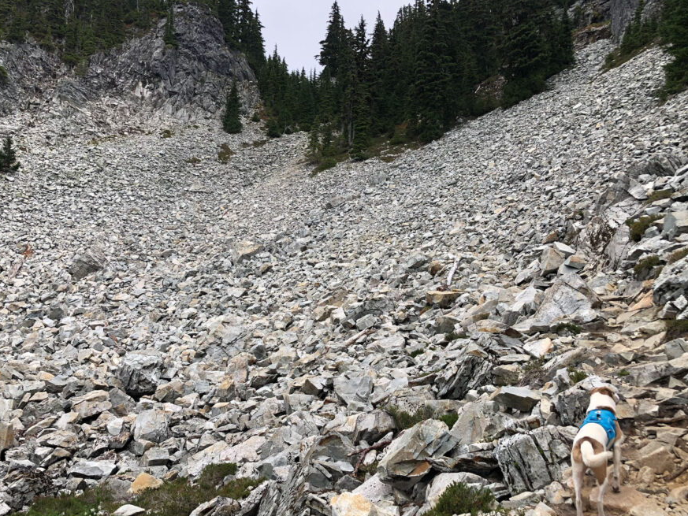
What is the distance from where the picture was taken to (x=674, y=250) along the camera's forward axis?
32.2 feet

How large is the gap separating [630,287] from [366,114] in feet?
134

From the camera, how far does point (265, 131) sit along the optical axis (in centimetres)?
6378

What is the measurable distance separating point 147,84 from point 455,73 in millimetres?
45450

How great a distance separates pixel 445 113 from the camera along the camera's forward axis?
4427 cm

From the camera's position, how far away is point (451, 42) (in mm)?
49221

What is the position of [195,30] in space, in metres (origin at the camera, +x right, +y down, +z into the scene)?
(-25.16, -38.30, 72.68)

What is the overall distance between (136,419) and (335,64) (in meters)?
77.8

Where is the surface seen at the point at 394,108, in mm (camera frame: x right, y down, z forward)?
(6044, -18096, 52717)

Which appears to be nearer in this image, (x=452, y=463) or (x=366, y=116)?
(x=452, y=463)

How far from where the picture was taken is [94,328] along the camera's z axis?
1831 centimetres

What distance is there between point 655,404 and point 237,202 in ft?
117

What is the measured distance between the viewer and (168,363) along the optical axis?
1518cm

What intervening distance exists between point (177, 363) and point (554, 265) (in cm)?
1269

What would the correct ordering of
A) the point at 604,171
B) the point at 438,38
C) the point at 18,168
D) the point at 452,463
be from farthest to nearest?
the point at 438,38, the point at 18,168, the point at 604,171, the point at 452,463

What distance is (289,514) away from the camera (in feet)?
22.6

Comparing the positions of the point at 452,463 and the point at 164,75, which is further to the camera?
the point at 164,75

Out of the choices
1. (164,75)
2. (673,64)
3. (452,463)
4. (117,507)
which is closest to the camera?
(452,463)

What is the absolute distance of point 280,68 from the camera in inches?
3102

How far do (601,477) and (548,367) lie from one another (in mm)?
3802

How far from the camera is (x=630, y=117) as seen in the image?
22.7 meters

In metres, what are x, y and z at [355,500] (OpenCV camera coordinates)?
(0.15, 3.08, 5.37)
